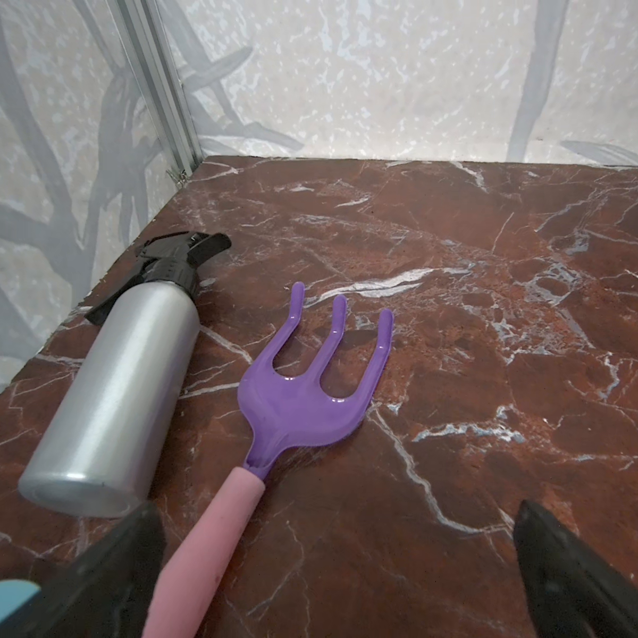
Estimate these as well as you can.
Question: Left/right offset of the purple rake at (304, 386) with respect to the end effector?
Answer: 1.8 cm left.

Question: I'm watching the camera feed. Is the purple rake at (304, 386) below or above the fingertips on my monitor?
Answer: Above.

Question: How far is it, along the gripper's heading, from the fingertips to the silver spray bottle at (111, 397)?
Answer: Approximately 6.9 cm.

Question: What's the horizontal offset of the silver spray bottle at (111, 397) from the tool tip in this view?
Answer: 10.4 cm left.

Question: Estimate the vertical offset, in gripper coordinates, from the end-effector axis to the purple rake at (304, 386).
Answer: 3.4 cm down.

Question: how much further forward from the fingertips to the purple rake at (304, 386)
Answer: Approximately 9.9 cm.

